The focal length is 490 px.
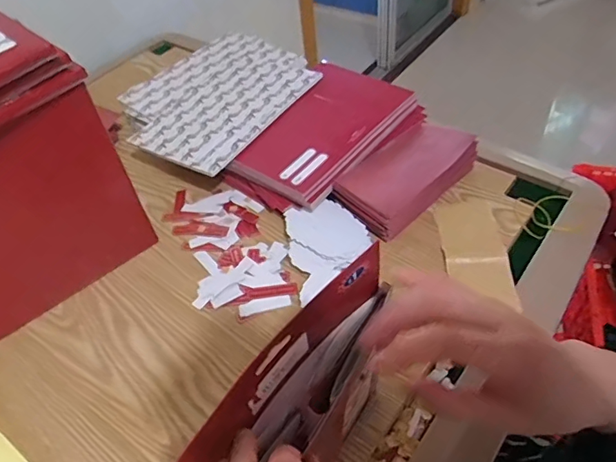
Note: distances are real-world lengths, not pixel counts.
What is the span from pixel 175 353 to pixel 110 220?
179 millimetres

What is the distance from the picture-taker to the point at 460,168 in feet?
1.946

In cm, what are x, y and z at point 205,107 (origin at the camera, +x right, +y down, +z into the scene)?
(-14.9, -17.9, 71.3)

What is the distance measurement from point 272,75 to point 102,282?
38.5 cm

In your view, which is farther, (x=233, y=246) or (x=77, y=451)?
(x=233, y=246)

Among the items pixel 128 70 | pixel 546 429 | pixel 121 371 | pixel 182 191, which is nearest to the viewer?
pixel 546 429

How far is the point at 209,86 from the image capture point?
2.463 ft

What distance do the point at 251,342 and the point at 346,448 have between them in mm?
148

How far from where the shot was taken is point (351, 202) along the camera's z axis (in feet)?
1.936

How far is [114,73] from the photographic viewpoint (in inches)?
34.17

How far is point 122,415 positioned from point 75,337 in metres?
0.116

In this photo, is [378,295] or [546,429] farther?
[378,295]

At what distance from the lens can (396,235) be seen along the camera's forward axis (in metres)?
0.579

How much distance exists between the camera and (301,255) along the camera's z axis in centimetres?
57.8

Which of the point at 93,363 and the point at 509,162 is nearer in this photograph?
the point at 93,363

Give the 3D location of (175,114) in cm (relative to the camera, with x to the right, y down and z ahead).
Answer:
(-19.2, -16.9, 71.6)

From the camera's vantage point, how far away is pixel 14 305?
55.4 centimetres

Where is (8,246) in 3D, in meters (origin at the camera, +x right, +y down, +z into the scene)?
(-0.320, 0.016, 0.528)

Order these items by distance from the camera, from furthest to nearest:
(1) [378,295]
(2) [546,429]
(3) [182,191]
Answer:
(3) [182,191]
(1) [378,295]
(2) [546,429]

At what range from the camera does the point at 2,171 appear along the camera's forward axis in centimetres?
47.7

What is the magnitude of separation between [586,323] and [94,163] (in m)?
0.647

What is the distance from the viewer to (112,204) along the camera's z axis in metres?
0.569

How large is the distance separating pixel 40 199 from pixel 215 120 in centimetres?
25.6
